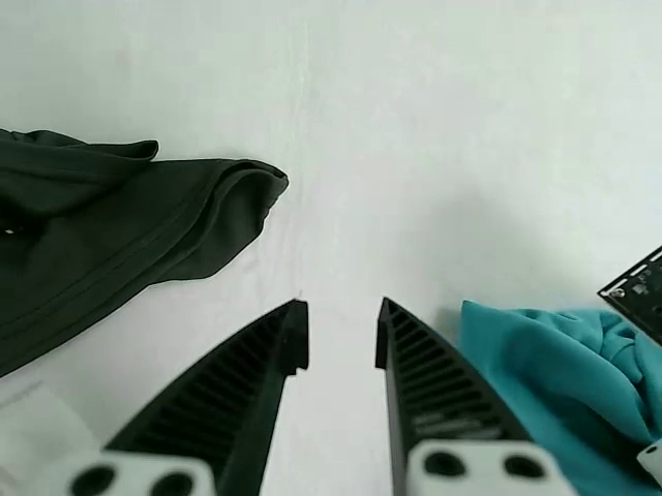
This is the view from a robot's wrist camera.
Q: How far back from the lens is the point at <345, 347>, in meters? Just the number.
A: 0.278
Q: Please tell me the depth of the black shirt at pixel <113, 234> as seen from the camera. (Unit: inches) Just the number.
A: 10.3
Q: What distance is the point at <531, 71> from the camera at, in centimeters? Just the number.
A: 27.8
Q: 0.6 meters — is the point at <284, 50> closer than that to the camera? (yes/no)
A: Yes.
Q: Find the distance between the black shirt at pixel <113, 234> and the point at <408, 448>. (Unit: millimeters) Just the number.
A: 230
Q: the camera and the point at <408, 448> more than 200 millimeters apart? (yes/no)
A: No.
